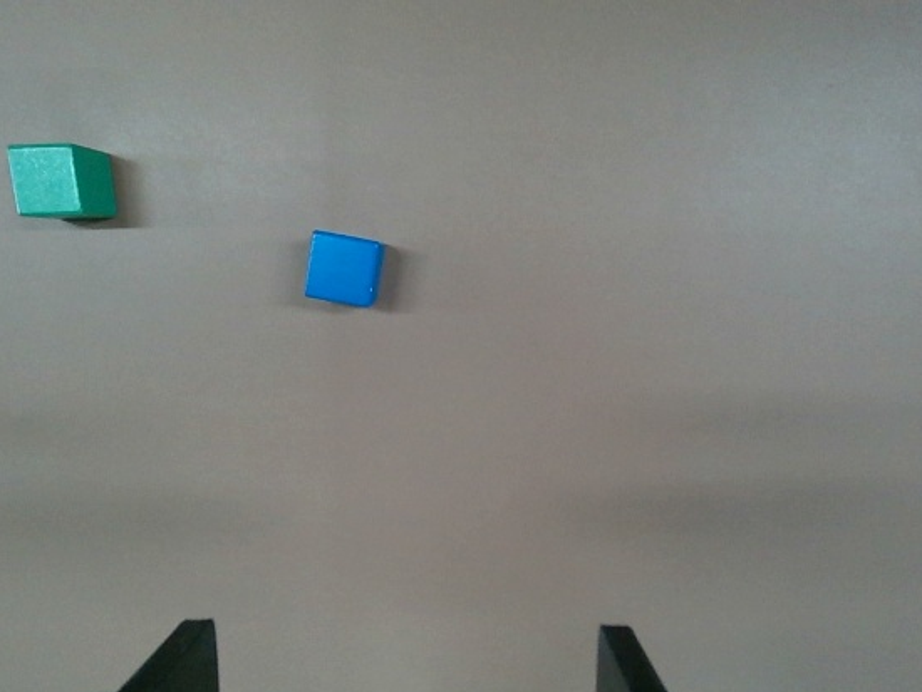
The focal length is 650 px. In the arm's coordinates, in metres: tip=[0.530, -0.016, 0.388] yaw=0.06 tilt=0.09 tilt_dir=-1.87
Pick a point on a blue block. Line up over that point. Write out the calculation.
Blue block: at (342, 268)
Where the gripper would land: (453, 385)
Error right in the picture ≈ -0.078 m
Error up in the picture ≈ 0.097 m
Picture right, in the arm's axes = (cos(yaw), sin(yaw)) = (cos(0.06), sin(0.06)) = (0.998, 0.060)
Picture up, in the arm's axes = (-sin(yaw), cos(yaw)) = (-0.060, 0.998)
Move = error right × picture right + error up × picture up = -0.078 × (0.998, 0.060) + 0.097 × (-0.060, 0.998) = (-0.084, 0.092) m
Target = tip + move = (0.530, -0.016) + (-0.084, 0.092) = (0.446, 0.076) m
Length of the move = √((-0.084)² + 0.092²) = 0.125 m
Lined up before moving (within 0.02 m)? 0.125 ≥ 0.02, so no
